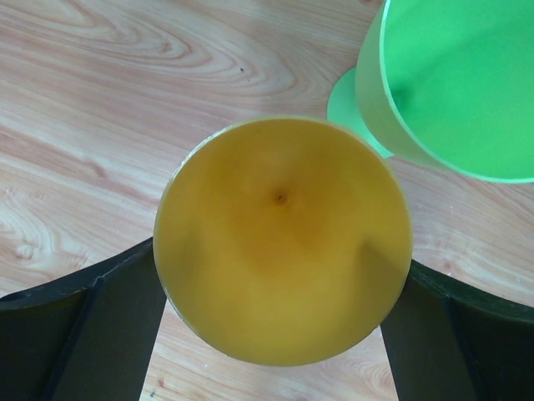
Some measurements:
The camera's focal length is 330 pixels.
Q1. Look at the green cup at pixel x=442, y=99: is the yellow bowl at pixel x=282, y=230 to its left or its right in the photo?
a: right b: left
A1. b

Q2. Picture-wise, does getting the green cup at pixel x=442, y=99 to the yellow bowl at pixel x=282, y=230 require moving it down or up?
a: up b: down
A2. b

